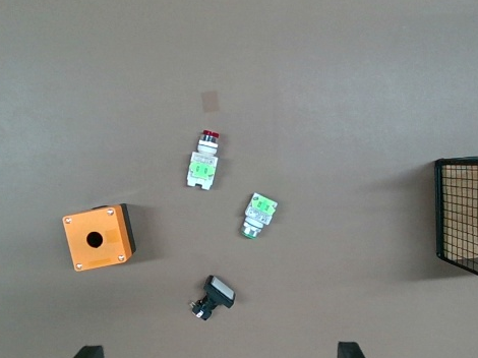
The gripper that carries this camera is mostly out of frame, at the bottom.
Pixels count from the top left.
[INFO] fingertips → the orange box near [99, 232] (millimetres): 411
